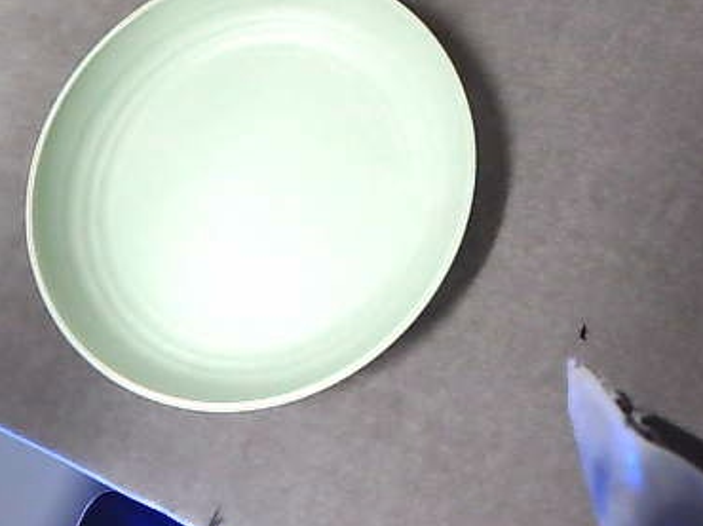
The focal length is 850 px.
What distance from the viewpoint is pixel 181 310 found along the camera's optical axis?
367 mm

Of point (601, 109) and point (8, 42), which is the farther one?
point (8, 42)

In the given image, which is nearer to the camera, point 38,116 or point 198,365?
point 198,365

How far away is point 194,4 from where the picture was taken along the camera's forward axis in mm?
386

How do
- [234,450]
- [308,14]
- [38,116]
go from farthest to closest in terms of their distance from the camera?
[38,116] > [308,14] > [234,450]

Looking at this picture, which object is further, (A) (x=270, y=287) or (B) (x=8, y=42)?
(B) (x=8, y=42)

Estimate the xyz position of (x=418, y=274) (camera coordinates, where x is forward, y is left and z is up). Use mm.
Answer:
(340, -26, -4)

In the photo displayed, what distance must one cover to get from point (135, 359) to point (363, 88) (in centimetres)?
15.3

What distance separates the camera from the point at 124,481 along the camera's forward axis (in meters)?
0.359

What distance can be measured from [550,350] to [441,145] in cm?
9.3

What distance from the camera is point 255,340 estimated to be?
1.171ft

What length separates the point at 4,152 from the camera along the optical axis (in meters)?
0.411

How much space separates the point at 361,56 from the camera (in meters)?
0.377

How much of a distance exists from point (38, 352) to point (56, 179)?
0.259 feet

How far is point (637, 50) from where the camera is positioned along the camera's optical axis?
0.360m

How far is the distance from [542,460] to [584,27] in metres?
0.179

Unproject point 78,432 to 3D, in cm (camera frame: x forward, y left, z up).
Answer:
(36.8, 11.9, -7.4)

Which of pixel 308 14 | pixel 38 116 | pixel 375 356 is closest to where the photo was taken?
pixel 375 356

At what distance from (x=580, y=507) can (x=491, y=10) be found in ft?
0.685

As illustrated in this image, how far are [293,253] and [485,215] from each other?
0.267 ft

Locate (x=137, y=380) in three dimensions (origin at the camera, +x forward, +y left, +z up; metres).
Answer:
(0.345, 0.087, -0.048)

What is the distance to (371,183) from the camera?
365 millimetres

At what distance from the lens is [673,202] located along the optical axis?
341 millimetres
